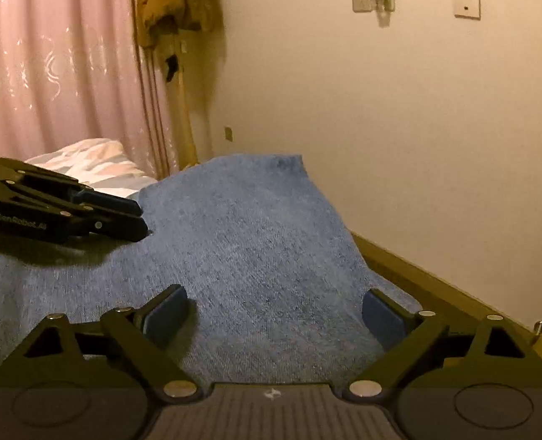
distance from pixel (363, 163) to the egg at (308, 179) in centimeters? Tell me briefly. I can't find the egg in this picture.
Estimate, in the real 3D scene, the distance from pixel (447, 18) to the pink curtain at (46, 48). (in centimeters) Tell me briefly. That's roughly 180.6 cm.
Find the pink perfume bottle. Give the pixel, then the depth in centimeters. I don't see the pink perfume bottle anywhere in the frame.
